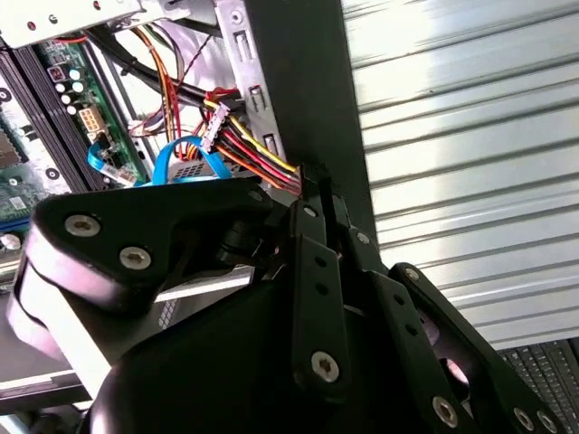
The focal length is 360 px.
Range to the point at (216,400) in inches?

2.3

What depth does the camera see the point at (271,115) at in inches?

6.3

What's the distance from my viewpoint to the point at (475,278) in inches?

17.1

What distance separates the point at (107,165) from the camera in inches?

11.2

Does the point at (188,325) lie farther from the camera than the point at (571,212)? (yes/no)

No

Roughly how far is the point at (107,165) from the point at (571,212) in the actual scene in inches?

18.4

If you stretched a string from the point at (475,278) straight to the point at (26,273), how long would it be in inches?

18.2

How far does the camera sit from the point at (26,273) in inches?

2.9

